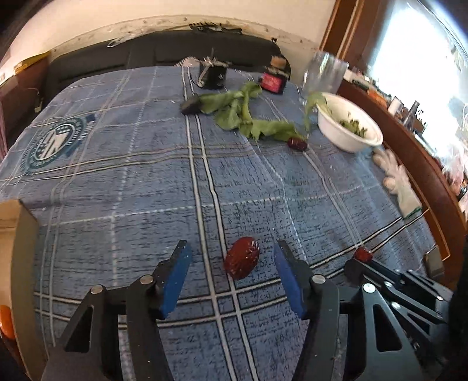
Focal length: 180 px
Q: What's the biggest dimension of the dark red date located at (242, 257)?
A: about 32 millimeters
